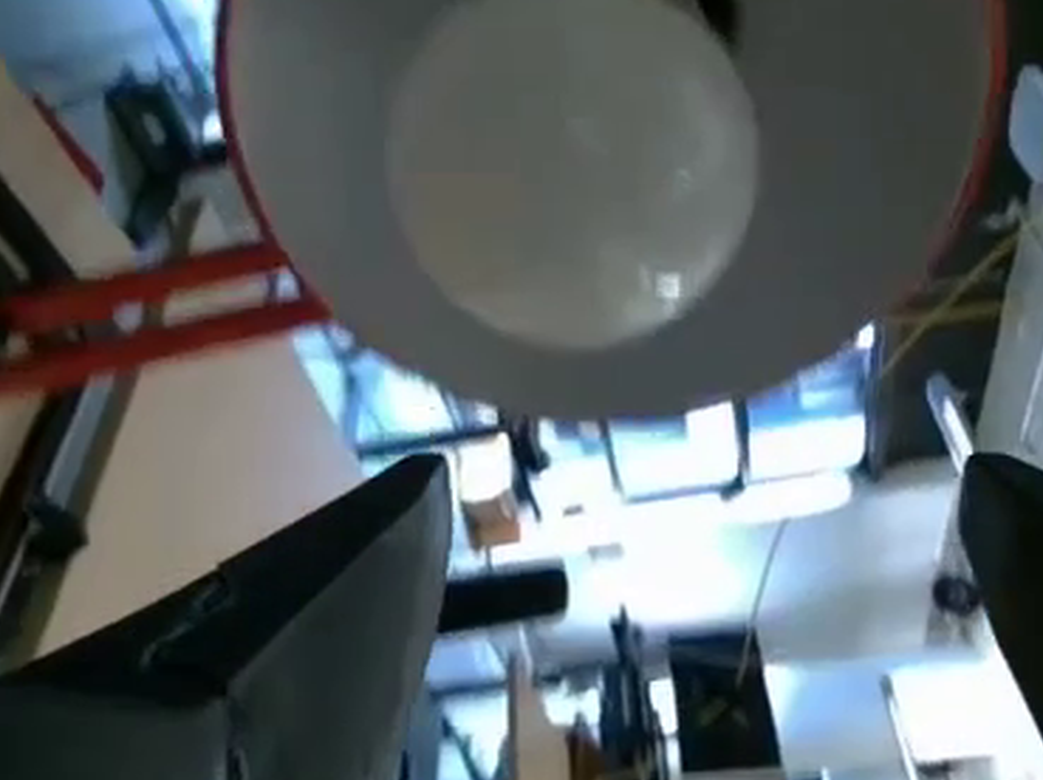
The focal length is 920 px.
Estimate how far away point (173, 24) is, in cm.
255.2
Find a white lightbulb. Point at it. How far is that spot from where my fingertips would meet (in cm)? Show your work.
Where the fingertips would meet: at (716, 488), depth: about 10.9 cm
White lightbulb: at (569, 162), depth: about 12.0 cm
Ahead = object depth - fingertip depth = 12.0 - 10.9 = 1.1 cm
Right of the fingertips: about -1.8 cm
Down from the fingertips: about -4.1 cm
Total distance = sqrt(ahead^2 + right^2 + down^2) = sqrt(1.1^2 + (-1.8)^2 + (-4.1)^2) = 4.6 cm
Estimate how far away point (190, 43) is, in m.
2.596
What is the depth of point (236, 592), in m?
0.070
